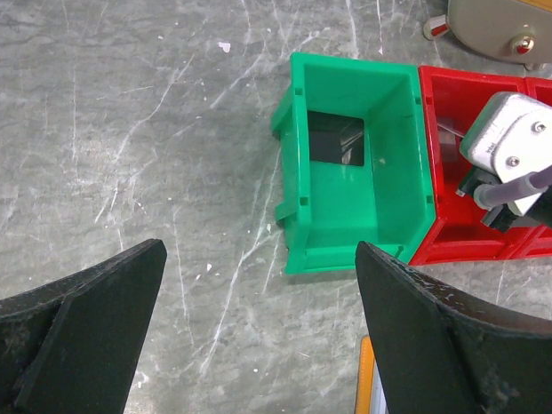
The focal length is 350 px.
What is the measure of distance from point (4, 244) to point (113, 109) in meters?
0.15

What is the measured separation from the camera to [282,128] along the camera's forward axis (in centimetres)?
34.0

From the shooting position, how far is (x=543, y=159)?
179 millimetres

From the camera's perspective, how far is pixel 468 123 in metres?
0.40

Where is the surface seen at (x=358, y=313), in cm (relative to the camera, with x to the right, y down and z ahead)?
(8.2, 10.5, 34.5)

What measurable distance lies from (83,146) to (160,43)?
126mm

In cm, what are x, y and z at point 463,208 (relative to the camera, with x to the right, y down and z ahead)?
(21.2, 0.1, 39.3)

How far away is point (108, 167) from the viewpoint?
30.9 cm

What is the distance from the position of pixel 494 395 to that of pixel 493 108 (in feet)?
0.56

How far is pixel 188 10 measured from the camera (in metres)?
0.35

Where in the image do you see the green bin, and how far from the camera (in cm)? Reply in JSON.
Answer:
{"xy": [296, 162], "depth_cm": 27.2}

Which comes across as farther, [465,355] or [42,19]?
[42,19]

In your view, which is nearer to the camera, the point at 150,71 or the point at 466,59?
the point at 150,71

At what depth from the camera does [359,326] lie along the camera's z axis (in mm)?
343

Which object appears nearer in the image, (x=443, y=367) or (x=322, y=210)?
(x=443, y=367)

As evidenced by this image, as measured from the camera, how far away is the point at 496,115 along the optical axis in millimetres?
182

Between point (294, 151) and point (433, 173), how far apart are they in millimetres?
121

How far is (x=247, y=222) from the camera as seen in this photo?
0.33m
